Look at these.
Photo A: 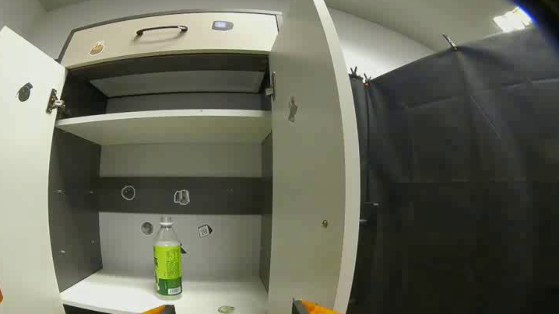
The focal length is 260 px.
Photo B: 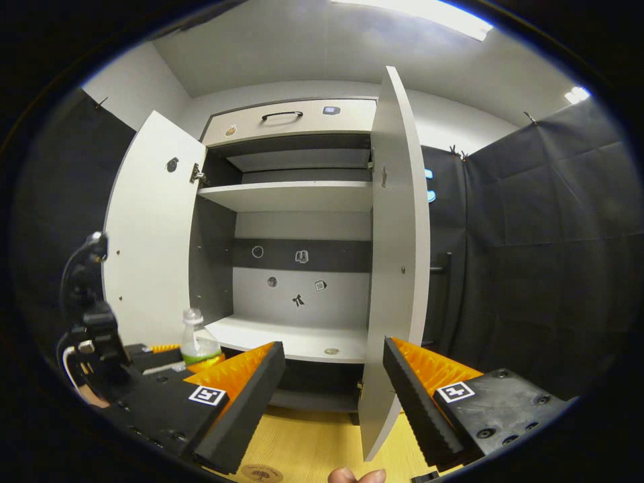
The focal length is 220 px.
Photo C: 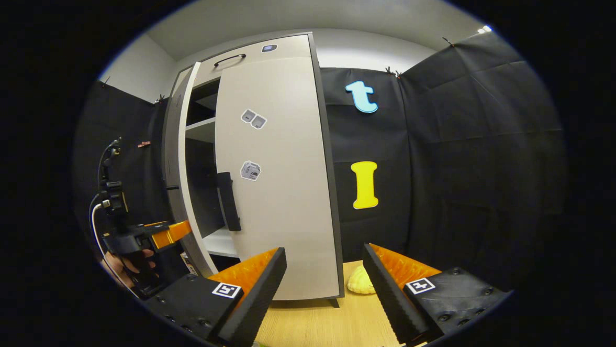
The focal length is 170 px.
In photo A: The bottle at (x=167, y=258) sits 17.9 inches from the camera.
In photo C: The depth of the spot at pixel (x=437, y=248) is 28.7 inches.
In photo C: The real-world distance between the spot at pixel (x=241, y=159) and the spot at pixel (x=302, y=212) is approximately 7.7 inches.
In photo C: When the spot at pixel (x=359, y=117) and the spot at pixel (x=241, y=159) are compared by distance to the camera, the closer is the spot at pixel (x=241, y=159).
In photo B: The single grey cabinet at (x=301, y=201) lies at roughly 25.0 inches from the camera.
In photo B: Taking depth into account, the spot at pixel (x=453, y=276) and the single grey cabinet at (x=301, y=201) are 37.2 inches apart.
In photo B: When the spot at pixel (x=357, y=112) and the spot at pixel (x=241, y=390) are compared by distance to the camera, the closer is the spot at pixel (x=241, y=390).
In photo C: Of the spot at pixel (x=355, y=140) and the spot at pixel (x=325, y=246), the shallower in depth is the spot at pixel (x=325, y=246).
